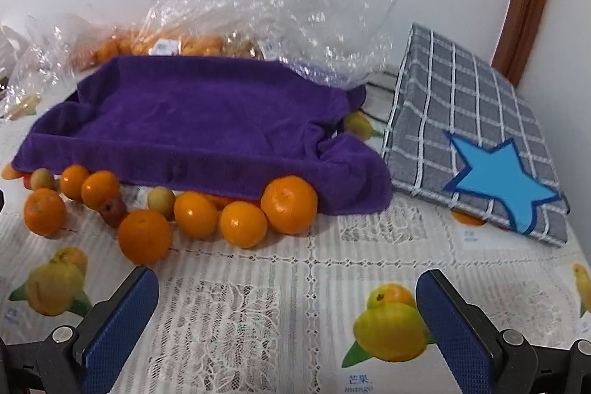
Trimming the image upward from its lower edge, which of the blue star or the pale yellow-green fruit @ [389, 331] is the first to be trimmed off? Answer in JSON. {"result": "the pale yellow-green fruit"}
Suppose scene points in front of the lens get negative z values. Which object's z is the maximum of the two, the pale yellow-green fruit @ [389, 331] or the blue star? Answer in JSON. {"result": "the pale yellow-green fruit"}
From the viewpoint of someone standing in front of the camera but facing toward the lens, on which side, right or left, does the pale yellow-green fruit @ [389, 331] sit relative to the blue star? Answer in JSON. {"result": "right"}
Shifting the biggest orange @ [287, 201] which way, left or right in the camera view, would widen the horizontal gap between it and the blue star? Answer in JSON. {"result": "left"}
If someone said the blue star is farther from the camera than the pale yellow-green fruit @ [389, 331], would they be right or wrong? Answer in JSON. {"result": "right"}
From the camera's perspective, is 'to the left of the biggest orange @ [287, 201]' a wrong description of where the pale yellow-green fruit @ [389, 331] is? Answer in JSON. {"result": "yes"}
